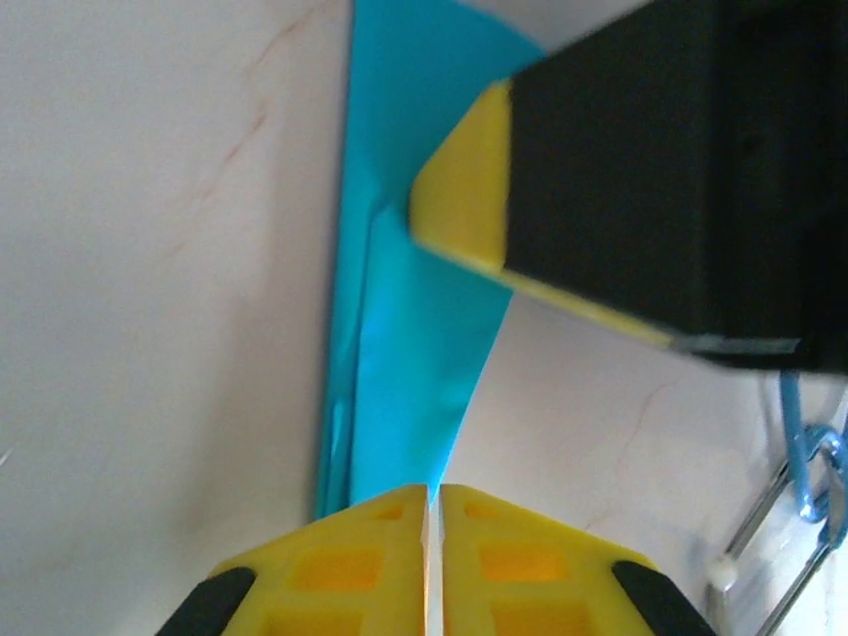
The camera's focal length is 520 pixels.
alignment offset from the tool axis to the teal paper at (416, 321) - Left by 0.4 centimeters, up by 1.6 centimeters.
the teal paper at (416, 321) depth estimate - 12.7 centimeters.
